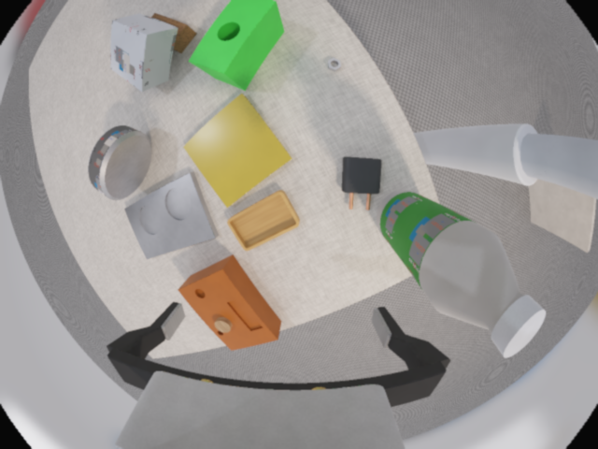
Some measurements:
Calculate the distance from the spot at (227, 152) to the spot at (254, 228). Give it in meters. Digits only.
0.091

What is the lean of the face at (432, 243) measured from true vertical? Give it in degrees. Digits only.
1

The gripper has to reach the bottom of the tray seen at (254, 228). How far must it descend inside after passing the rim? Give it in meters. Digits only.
0.008

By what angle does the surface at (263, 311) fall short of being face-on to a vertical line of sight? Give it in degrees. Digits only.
90

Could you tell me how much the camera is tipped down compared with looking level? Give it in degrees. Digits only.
71

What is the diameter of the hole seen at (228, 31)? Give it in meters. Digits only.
0.021

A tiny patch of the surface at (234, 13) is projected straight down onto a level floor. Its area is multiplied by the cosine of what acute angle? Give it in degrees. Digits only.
0

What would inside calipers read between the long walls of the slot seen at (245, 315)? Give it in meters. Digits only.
0.020

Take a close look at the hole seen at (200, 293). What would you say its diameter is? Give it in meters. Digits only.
0.015

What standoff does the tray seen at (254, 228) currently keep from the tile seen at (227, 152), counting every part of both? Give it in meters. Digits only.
0.011

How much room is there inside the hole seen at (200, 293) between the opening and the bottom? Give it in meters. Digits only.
0.005

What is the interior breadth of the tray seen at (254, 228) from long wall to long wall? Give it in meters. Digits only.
0.037

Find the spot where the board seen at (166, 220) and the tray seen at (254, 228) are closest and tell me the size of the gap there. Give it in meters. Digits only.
0.023

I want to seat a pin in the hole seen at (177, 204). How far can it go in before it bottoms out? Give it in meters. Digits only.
0.004

